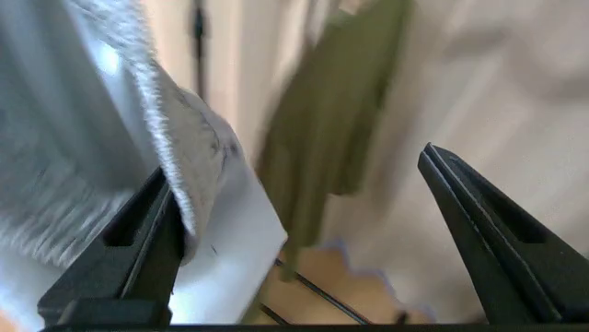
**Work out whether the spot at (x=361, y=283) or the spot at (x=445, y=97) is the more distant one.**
spot at (x=361, y=283)

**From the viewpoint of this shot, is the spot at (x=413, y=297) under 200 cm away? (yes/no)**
Yes.

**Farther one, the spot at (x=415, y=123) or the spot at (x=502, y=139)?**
spot at (x=415, y=123)

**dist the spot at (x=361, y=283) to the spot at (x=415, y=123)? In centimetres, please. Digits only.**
60.5

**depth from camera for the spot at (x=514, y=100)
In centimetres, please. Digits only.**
58.4

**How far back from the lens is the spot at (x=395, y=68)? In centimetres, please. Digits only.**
67.0

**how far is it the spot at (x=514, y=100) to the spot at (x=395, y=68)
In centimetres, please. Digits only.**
24.2

